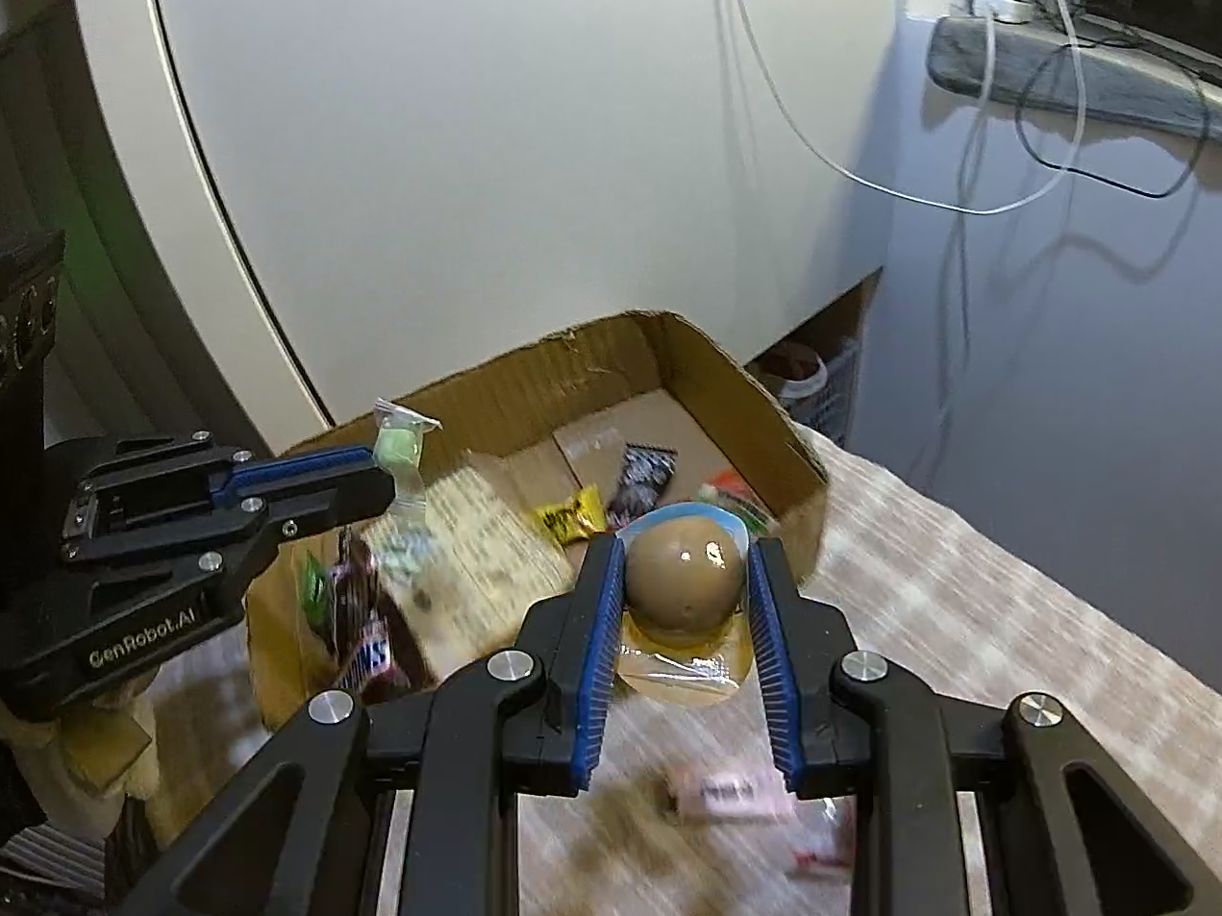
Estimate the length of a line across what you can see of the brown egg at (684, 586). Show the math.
Real span ~ 2.7 cm
Edge pixels: (684, 516), (684, 644)
Span in pixels = 644 - 516 = 128 px
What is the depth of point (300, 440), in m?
0.298
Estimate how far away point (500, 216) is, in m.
0.343
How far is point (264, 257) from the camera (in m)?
0.247
